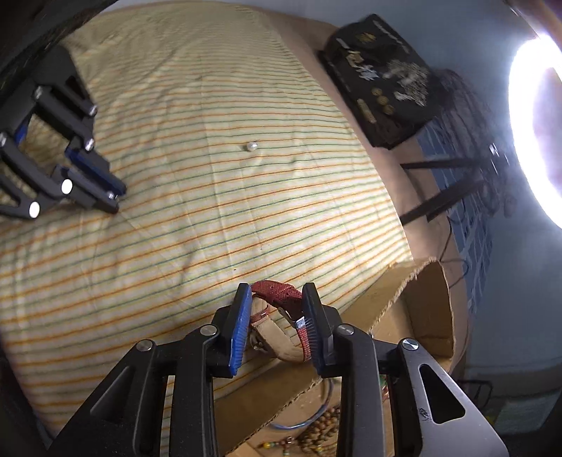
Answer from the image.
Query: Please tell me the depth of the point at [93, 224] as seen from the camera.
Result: I'd say 4.6 inches.
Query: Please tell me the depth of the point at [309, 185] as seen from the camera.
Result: I'd say 8.2 inches.
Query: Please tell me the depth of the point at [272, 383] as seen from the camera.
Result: I'd say 4.7 inches.
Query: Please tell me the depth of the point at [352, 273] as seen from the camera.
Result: I'd say 8.1 inches.
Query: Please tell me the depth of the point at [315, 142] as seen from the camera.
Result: I'd say 8.9 inches.
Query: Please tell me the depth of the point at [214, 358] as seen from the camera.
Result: I'd say 2.7 inches.
